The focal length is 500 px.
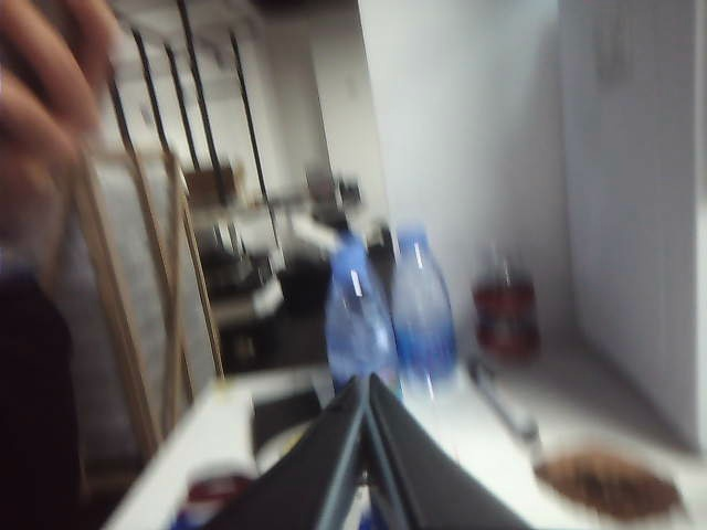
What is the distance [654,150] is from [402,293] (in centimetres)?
26.1

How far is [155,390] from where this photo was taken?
71.32 inches

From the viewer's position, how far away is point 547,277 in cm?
60.2

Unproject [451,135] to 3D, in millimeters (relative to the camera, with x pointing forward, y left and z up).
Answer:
(558, -98, 147)

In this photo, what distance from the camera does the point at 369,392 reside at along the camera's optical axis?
91mm

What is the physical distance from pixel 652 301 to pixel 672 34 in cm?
20.4

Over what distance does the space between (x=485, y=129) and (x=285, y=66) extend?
12.349ft

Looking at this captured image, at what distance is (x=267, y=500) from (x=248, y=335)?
106.33 inches

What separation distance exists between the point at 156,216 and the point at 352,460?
2.068 metres

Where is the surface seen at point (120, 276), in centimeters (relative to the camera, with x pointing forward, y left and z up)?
(170.5, 82.1, -3.4)

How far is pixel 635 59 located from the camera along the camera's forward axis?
398 millimetres

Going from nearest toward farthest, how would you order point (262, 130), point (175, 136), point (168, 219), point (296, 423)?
point (296, 423)
point (168, 219)
point (175, 136)
point (262, 130)

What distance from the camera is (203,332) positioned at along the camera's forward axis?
2224mm

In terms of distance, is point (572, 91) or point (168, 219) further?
point (168, 219)

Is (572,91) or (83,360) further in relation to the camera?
(83,360)

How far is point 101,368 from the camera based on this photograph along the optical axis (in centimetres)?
170.7

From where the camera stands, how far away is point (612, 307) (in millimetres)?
502

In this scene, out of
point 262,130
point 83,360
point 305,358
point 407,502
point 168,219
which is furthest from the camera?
point 262,130

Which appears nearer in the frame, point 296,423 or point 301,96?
point 296,423

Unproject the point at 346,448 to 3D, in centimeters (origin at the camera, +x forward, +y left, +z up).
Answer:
(7.5, 0.3, -2.7)

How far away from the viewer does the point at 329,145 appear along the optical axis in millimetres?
4078

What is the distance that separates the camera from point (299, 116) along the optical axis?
4051 millimetres

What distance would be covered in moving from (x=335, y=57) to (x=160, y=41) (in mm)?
1283
